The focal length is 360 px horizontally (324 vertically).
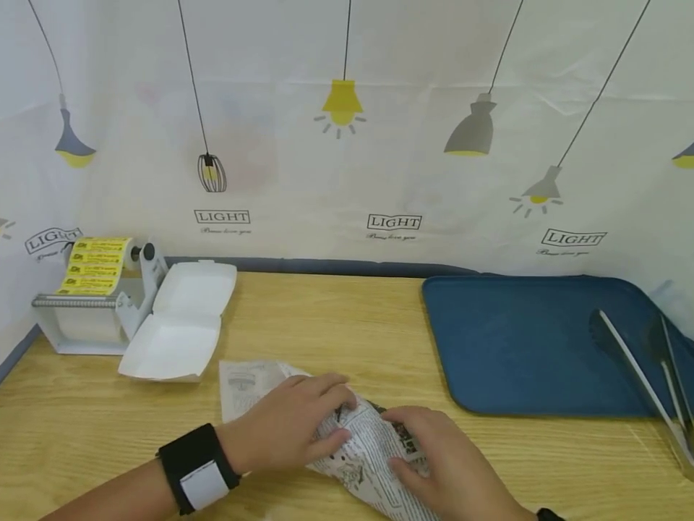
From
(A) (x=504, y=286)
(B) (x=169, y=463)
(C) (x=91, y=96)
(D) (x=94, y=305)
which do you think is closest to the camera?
(B) (x=169, y=463)

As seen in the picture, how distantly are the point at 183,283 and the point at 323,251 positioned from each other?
10.08 inches

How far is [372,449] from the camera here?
399 mm

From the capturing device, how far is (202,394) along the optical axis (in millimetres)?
494

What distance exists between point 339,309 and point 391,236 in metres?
0.170

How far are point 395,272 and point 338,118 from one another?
1.070 ft

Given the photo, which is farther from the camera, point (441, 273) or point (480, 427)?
point (441, 273)

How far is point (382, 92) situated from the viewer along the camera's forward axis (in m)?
0.474

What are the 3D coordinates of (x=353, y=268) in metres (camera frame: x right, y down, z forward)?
(0.012, 0.018, 0.698)

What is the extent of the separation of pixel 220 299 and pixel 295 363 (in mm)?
173

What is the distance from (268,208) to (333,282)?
0.620ft

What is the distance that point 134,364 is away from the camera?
0.473 meters

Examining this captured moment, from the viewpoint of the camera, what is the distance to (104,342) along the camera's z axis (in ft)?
1.691

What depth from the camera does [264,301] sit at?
619mm

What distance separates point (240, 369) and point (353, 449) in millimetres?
203

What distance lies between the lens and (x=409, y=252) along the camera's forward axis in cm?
67.4

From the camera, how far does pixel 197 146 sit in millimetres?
506

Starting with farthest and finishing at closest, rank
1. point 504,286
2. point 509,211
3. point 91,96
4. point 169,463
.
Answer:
point 504,286 > point 509,211 > point 91,96 > point 169,463

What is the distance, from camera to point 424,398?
50.4cm

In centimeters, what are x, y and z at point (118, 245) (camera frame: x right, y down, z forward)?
(-35.3, -2.6, 53.3)

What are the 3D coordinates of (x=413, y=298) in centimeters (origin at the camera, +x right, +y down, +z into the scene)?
(11.6, 7.4, 64.5)

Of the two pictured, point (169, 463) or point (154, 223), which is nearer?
point (169, 463)

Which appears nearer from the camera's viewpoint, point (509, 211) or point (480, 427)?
point (480, 427)
